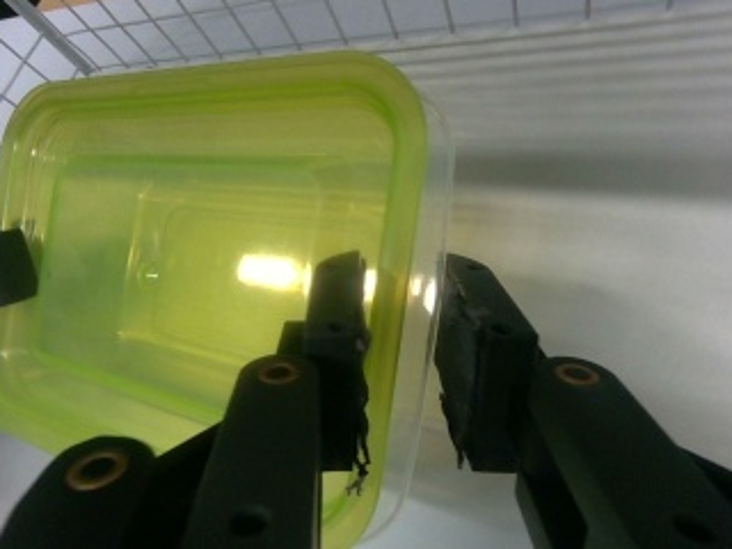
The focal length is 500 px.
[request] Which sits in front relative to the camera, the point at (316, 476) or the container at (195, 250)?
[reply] point at (316, 476)
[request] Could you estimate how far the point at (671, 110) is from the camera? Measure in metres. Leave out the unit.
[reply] 0.158
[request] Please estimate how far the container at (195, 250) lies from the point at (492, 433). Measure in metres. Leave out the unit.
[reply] 0.118
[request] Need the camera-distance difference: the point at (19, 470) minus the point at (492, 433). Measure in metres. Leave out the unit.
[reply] 0.132
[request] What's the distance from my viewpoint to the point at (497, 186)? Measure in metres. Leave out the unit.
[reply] 0.168
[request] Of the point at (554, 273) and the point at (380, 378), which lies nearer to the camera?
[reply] point at (380, 378)
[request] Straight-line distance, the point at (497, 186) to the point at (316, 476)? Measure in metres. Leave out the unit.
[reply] 0.136
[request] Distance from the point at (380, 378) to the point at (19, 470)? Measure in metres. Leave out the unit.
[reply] 0.209
